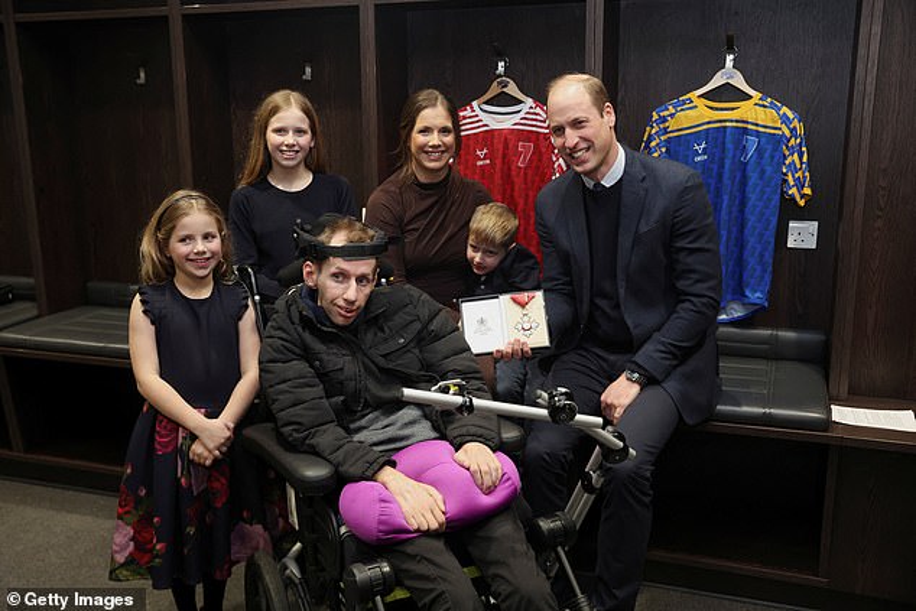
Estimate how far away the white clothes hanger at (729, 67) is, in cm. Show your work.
Edge pixels: (693, 92), (758, 92)
Physical size ≈ 22.0 cm
Size in pixels = 758 − 693 = 65 px
Focal length ≈ 860 px
Depth = focal length × physical size ÷ size in pixels = 860 × 22.0 ÷ 65 = 291.1 cm
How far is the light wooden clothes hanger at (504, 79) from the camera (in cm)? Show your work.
Edge pixels: (492, 43), (492, 101)
Physical size ≈ 22.0 cm
Size in pixels = 101 − 43 = 58 px
Depth = focal length × physical size ÷ size in pixels = 860 × 22.0 ÷ 58 = 326.2 cm
